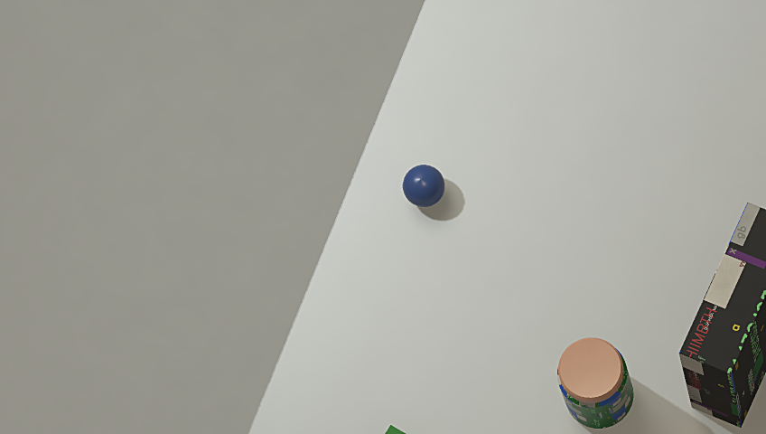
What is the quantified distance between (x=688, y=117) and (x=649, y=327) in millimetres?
224

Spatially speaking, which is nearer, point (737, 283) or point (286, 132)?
point (737, 283)

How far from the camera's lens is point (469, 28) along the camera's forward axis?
3.593 m

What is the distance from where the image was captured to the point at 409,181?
138.16 inches

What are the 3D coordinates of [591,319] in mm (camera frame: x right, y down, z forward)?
(207, 102, 3479)

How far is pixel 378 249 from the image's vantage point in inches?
139.12

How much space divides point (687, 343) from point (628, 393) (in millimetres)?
163

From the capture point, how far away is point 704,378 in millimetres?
3298

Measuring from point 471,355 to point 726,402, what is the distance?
279 mm

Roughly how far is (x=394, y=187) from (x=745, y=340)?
470 mm

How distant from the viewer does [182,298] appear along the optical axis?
4.344 meters

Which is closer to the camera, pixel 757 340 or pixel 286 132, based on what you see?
pixel 757 340

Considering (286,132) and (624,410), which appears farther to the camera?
(286,132)

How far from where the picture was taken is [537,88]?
11.687 feet

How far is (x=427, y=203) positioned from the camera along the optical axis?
3.514 metres

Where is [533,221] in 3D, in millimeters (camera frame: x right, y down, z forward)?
(151, 5, 3519)

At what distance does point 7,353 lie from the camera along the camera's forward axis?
14.288ft
